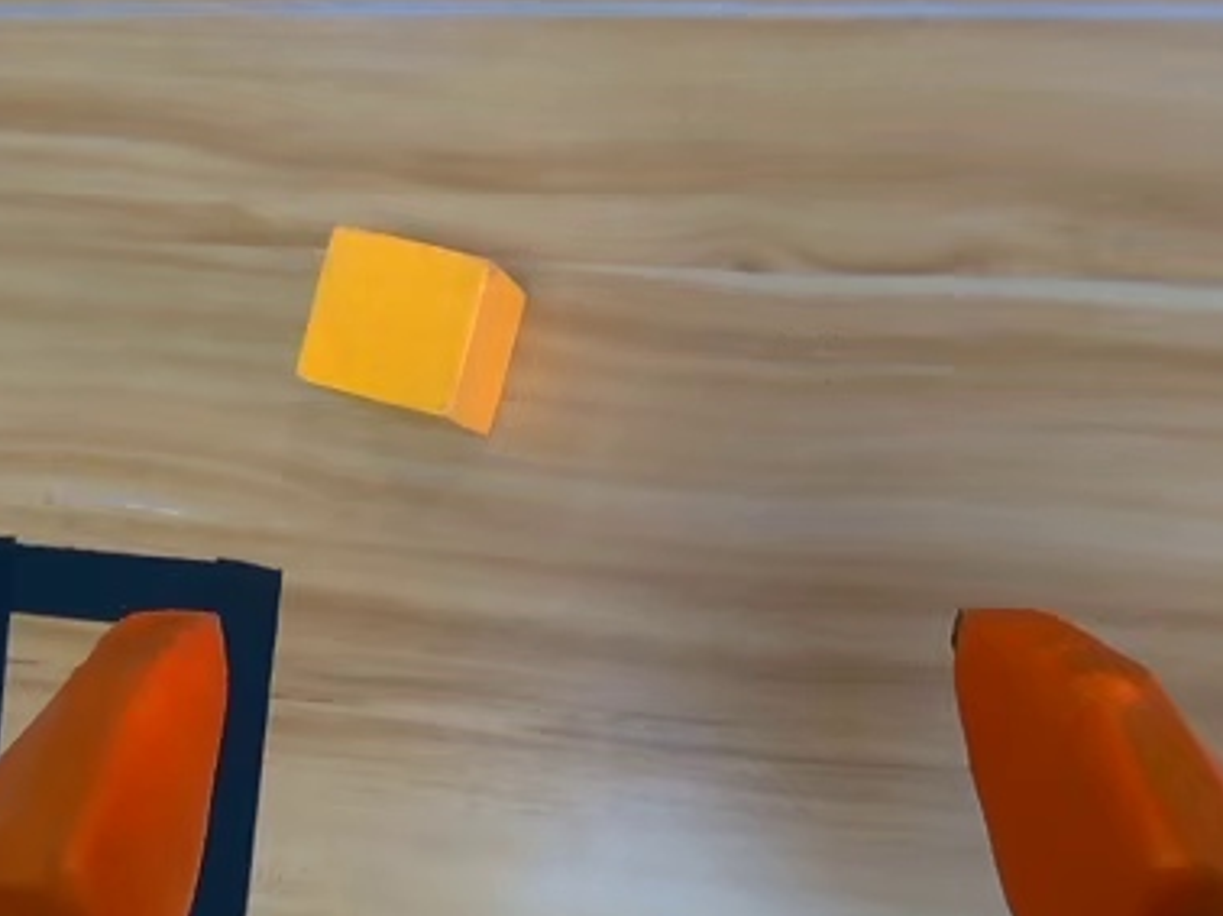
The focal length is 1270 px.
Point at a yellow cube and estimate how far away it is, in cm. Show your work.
Pixel: (415, 322)
Opposite edges: (394, 401), (433, 247)
Apparent size = √((433 − 394)² + (401 − 247)²) = 159 px
True size ≈ 3.7 cm
Depth = focal length × true size ÷ apparent size = 1270 × 3.7 ÷ 159 = 29.6 cm
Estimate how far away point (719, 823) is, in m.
0.318
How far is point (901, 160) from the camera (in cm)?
31.1
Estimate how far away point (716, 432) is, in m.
0.320
